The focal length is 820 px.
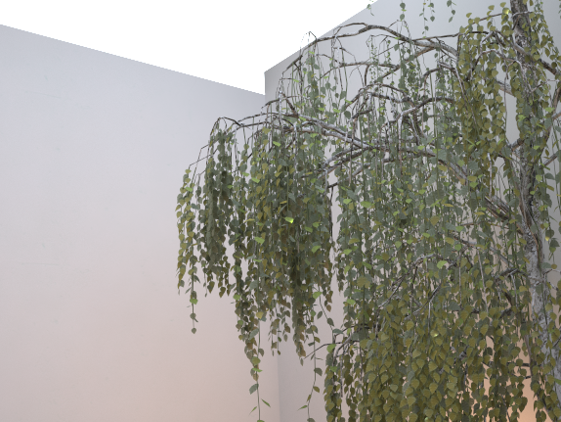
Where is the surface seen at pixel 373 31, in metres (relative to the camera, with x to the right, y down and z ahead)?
(0.49, -0.99, 4.60)

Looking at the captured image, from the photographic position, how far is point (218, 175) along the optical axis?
2545 millimetres

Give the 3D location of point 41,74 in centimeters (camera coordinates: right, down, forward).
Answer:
(-119, -68, 457)

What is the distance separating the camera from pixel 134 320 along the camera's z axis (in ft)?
14.7

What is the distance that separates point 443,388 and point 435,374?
115 millimetres

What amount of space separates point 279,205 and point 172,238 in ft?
7.96

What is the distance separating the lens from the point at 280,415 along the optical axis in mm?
4833

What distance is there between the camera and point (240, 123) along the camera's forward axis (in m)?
2.72

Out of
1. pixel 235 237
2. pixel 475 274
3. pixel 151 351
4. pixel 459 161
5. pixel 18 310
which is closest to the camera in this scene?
pixel 475 274

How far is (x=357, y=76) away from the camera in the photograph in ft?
15.3

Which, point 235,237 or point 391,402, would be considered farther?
point 235,237

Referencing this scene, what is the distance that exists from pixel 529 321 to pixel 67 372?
2837 mm

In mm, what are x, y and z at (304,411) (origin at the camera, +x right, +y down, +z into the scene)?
(150, 1126, 4652)

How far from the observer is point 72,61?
4689 millimetres

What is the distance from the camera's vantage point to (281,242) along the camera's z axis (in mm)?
2355

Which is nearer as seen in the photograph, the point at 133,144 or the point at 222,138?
the point at 222,138

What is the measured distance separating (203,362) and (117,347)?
487 millimetres

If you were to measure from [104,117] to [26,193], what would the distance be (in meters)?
0.60

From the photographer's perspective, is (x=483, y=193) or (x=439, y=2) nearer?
(x=483, y=193)

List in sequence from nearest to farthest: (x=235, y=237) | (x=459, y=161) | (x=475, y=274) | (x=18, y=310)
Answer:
(x=475, y=274) < (x=459, y=161) < (x=235, y=237) < (x=18, y=310)

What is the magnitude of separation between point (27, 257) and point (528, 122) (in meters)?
2.84

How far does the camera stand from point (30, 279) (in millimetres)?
4252

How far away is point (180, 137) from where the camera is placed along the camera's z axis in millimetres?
4948
